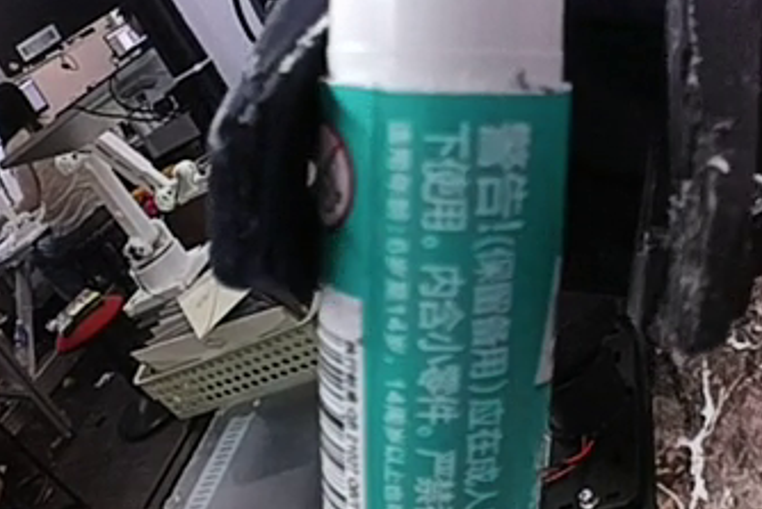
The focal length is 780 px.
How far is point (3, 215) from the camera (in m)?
3.381
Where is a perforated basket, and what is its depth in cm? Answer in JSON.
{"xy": [249, 359], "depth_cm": 83.9}
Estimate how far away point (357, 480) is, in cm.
6.9
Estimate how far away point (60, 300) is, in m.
3.288
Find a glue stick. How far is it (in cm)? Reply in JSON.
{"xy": [441, 156], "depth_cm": 6.3}
